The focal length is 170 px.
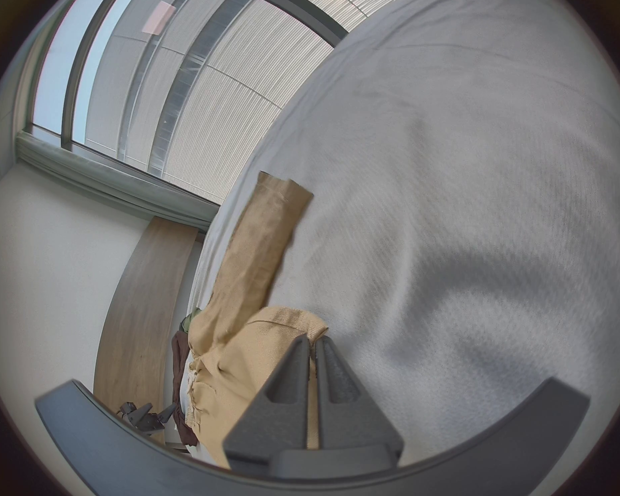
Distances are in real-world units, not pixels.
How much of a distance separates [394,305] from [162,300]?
1247mm

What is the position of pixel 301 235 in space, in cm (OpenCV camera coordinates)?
(-0.7, -1.2, 15.7)

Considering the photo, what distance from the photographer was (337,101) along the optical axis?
0.682 ft

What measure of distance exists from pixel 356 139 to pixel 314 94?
0.334 metres

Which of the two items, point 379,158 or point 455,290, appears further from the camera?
point 379,158

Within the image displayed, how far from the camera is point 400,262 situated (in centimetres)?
7.8

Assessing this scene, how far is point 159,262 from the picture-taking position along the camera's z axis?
940 mm

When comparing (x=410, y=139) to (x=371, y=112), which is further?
(x=371, y=112)

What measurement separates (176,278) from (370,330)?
1.298 metres

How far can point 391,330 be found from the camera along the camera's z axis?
0.236ft

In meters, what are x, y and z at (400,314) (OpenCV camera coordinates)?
(0.041, 0.031, 0.071)

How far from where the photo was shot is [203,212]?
46.69 inches

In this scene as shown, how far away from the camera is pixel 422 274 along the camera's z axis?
2.68 inches

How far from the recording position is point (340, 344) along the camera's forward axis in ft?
0.296

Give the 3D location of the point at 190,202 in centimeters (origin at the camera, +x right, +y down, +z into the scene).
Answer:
(-87.8, -33.2, 109.3)

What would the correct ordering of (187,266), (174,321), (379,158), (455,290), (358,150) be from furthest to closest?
(187,266) > (174,321) > (358,150) > (379,158) > (455,290)

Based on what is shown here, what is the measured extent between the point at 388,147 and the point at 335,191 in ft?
0.178

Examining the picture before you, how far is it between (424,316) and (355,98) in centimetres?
24.0

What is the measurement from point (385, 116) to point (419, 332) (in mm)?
157

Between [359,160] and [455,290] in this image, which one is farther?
[359,160]

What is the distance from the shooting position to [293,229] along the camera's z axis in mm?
171

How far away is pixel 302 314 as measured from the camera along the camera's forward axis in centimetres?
10.1

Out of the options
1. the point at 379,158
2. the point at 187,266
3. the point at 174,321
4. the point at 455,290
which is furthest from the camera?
the point at 187,266
